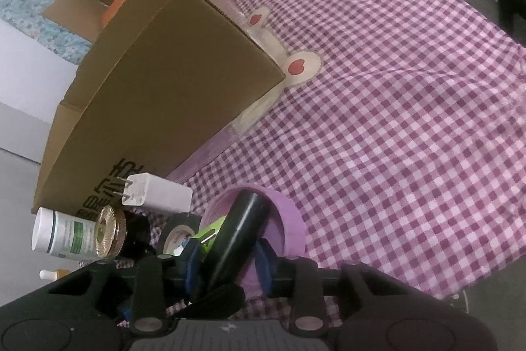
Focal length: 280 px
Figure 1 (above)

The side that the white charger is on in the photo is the left.
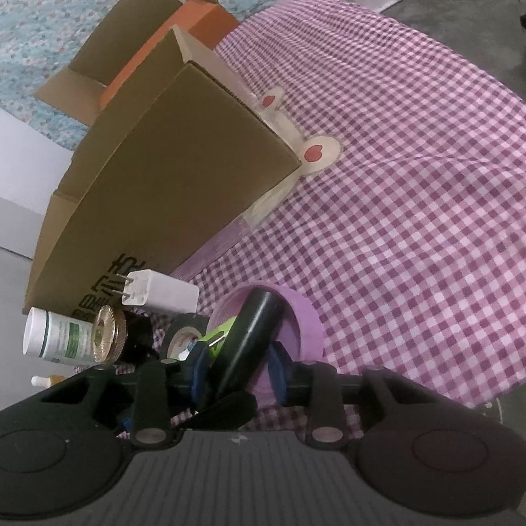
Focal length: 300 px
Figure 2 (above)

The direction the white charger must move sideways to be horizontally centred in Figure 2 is right.
